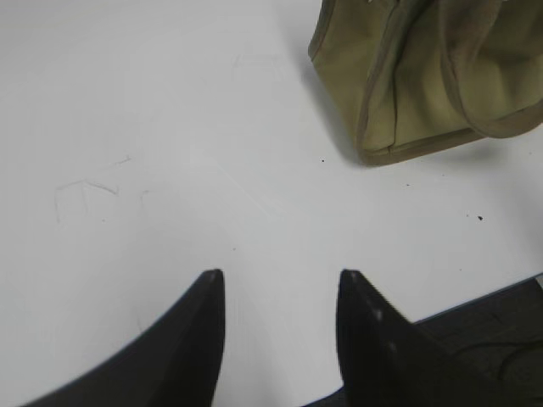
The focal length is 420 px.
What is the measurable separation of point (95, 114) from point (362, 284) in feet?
1.35

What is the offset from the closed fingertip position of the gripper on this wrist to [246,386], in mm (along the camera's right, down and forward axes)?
(-21, 109, 189)

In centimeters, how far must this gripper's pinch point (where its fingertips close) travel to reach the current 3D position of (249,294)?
23.0

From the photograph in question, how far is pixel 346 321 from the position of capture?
0.348ft

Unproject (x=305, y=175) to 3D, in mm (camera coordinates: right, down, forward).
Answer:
(33, -13, 400)

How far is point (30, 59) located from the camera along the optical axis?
0.49 m

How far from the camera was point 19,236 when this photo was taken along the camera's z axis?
1.227 ft

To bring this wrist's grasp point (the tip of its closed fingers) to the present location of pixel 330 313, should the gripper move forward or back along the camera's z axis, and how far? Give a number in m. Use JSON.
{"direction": "forward", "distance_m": 0.214}

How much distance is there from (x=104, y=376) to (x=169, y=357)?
0.036ft

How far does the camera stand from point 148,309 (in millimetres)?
339

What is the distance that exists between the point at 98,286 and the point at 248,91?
0.25 meters

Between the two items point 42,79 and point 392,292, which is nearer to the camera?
point 392,292

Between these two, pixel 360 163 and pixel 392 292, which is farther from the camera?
pixel 360 163

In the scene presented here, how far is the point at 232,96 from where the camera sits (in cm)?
45.4

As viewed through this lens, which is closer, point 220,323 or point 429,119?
point 220,323

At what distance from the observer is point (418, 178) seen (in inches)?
15.56

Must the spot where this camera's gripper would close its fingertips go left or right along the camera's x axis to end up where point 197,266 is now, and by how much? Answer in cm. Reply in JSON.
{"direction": "left", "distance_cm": 6.6}

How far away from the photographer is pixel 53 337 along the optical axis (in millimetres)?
329

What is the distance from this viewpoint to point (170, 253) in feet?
1.19

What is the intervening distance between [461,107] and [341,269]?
158mm

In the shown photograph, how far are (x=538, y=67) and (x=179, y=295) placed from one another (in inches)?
14.66

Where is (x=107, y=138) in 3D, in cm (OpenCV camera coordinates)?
(-16.7, -5.2, 42.8)

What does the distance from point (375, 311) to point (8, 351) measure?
338 millimetres

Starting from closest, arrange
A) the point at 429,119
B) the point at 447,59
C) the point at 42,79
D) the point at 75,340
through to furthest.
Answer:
the point at 447,59 → the point at 75,340 → the point at 429,119 → the point at 42,79

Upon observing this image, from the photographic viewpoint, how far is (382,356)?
7.8cm

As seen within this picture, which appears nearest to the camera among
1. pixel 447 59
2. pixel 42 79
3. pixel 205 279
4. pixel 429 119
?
pixel 205 279

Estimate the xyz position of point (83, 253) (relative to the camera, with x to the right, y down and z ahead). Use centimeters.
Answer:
(-16.3, 5.5, 36.5)
